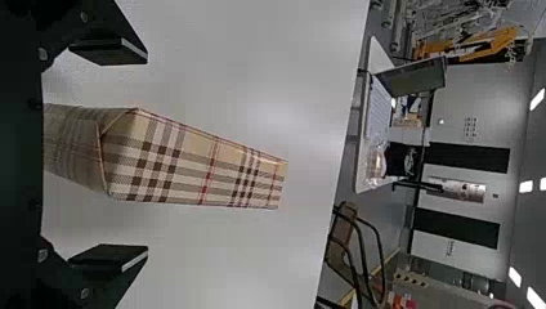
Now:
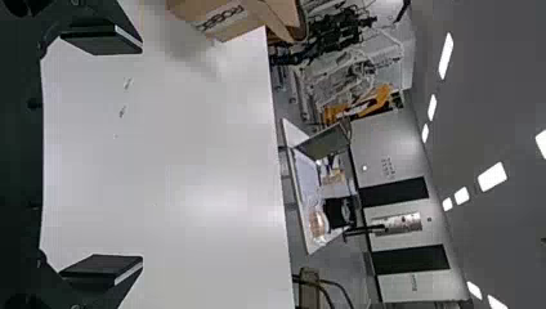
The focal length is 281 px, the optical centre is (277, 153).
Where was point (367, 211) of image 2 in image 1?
[427, 167]
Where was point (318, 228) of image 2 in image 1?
[374, 170]
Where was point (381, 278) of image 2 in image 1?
[417, 233]
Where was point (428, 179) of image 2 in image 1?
[514, 154]
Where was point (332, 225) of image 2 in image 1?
[390, 172]
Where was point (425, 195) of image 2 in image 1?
[503, 169]
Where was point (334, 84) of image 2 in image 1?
[443, 13]
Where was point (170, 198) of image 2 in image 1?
[206, 82]
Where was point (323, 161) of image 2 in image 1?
[402, 100]
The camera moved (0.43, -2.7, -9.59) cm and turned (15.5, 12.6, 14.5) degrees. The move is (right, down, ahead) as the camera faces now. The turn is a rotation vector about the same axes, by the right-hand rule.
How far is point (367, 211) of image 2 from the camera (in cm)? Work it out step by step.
In image 1: (427, 167)
Lens distortion: small
With the camera's turn undone = (427, 167) rotated by (-15.5, -12.6, -14.5) degrees = (367, 212)
Parallax in y = 212 - 211 = 1 px, too small to triangulate
Depth by eye ≈ 1033.8 cm
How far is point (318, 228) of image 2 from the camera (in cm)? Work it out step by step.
In image 1: (374, 170)
Lens distortion: small
With the camera's turn undone = (374, 170) rotated by (-15.5, -12.6, -14.5) degrees = (322, 228)
Parallax in x = 322 - 318 = 4 px, too small to triangulate
Depth by eye ≈ 122.2 cm
